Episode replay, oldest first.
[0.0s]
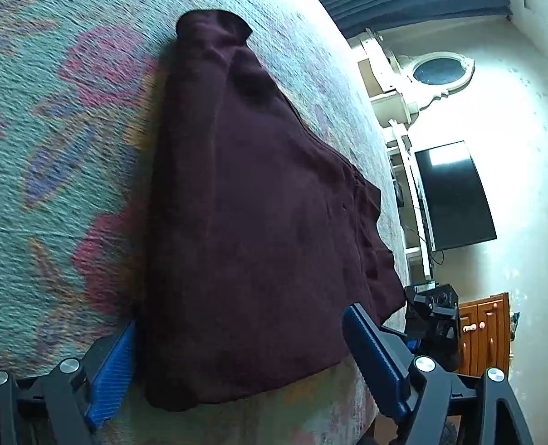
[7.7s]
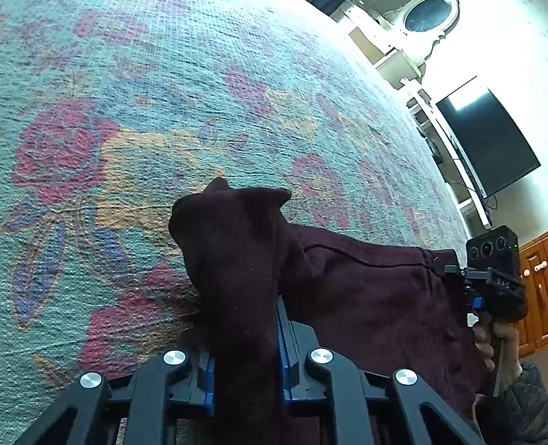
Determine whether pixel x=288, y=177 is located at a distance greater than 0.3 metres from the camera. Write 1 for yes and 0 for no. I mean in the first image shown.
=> 0
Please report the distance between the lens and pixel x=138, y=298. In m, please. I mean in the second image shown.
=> About 0.100 metres from the camera.
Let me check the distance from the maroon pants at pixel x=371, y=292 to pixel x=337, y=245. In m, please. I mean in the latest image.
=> 0.045 metres
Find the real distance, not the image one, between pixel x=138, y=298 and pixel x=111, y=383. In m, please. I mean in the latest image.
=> My estimate is 0.042 metres.
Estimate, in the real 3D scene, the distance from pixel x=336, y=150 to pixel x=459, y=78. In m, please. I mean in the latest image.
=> It comes to 2.467 metres.
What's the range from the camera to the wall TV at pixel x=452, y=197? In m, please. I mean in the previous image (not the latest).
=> About 1.832 metres from the camera.
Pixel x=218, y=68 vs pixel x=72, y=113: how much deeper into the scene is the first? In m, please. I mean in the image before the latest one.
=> Around 0.055 metres, I think.
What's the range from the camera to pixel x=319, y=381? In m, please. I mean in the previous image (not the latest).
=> 0.225 metres.
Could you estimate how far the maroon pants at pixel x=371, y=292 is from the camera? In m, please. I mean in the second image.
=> That's 0.193 metres.
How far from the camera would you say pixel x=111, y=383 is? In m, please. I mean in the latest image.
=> About 0.063 metres.
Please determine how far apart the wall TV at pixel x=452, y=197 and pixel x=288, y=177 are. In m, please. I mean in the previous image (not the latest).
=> Around 2.148 metres, point to point.
